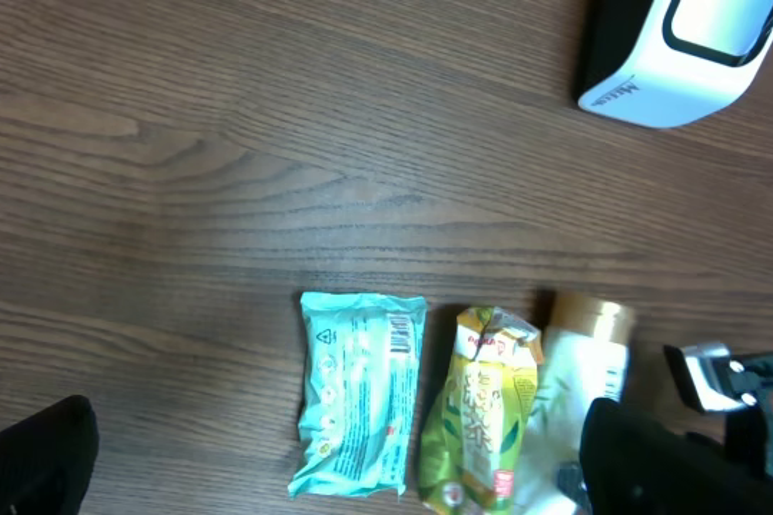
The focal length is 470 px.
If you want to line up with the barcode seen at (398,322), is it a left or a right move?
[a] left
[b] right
[b]

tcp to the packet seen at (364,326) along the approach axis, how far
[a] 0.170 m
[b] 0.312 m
[a]

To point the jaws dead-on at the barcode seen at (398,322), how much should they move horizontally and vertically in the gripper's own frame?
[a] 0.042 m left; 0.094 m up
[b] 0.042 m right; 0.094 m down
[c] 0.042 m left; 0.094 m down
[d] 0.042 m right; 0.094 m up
[b]

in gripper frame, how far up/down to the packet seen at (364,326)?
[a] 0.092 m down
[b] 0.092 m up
[a]

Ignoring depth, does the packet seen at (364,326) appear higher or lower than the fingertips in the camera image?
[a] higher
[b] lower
[a]

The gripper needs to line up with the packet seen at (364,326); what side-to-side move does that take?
0.019 m right.

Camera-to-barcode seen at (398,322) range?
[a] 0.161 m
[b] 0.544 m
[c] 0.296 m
[c]

